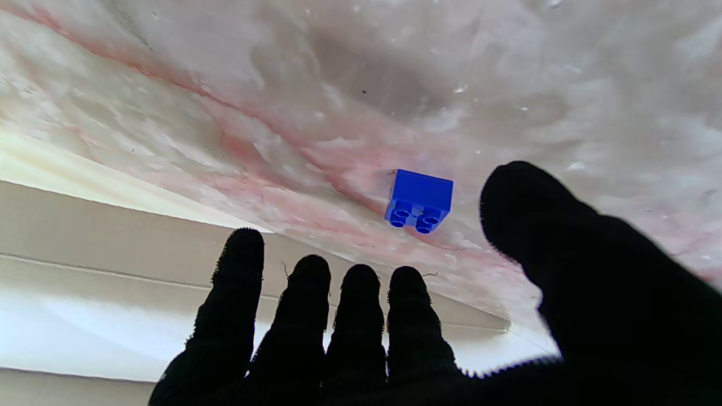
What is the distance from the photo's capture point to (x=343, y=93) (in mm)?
137

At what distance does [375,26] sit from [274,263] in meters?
0.255

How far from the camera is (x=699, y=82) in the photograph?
0.095m

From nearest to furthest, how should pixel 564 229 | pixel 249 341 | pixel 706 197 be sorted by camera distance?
pixel 564 229 → pixel 249 341 → pixel 706 197

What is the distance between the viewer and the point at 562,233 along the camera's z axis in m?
0.063

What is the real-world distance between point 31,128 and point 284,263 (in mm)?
248

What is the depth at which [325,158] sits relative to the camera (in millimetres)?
189

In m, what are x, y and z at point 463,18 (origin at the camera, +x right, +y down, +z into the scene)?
(0.035, -0.058, 0.096)

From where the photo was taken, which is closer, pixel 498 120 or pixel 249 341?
pixel 249 341

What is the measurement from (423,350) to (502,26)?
0.103 meters

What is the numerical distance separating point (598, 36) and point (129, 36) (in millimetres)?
183

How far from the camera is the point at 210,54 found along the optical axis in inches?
5.36

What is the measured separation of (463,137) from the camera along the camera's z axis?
0.144 meters

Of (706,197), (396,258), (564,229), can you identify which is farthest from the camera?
(396,258)

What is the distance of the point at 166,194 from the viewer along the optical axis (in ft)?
0.957

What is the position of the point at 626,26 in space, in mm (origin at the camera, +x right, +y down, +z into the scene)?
(79, -50, 87)

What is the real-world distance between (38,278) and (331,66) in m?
0.278

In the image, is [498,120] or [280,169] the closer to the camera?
[498,120]

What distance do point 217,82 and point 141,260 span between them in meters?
0.195

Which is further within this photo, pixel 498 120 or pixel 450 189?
pixel 450 189

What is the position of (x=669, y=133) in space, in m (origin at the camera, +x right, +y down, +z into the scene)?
(0.120, -0.026, 0.115)

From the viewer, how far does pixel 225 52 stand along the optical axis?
0.132m

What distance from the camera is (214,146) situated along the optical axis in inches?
8.21
